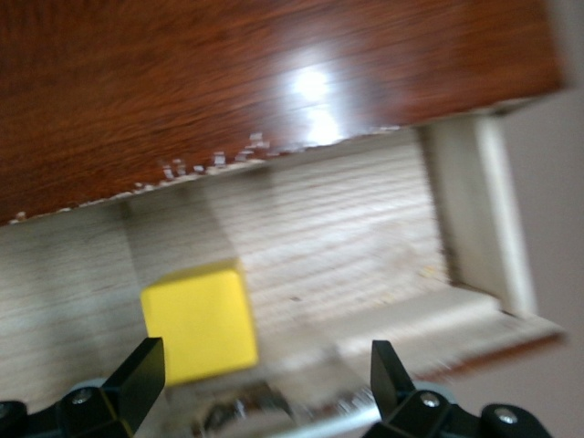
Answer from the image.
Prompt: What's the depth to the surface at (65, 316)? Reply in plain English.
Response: It's 0.212 m away.

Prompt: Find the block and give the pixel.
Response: (199, 321)

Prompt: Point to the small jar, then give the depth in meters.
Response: There isn't a small jar in this view.

